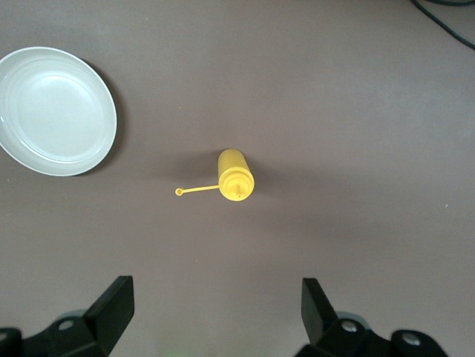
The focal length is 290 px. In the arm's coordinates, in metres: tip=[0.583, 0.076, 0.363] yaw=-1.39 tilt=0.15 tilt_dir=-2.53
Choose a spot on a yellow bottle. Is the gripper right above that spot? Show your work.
Yellow bottle: pixel (234, 185)
Going straight down, the gripper lands at: (218, 182)
Error right in the image ≈ 0.020 m
Error up in the image ≈ -0.001 m
Image right, in the arm's axes = (cos(yaw), sin(yaw)) = (cos(-1.39), sin(-1.39)) = (0.180, -0.984)
Image up, in the arm's axes = (-sin(yaw), cos(yaw)) = (0.984, 0.180)
Move = error right × image right + error up × image up = 0.020 × (0.180, -0.984) + (-0.001) × (0.984, 0.180) = (0.003, -0.020) m
Target = tip + move = (0.583, 0.076) + (0.003, -0.020) = (0.586, 0.056) m
Distance to move = √(0.003² + (-0.020)²) = 0.02022 m
Lined up (within 0.02 m)? 0.02022 ≥ 0.02, so no
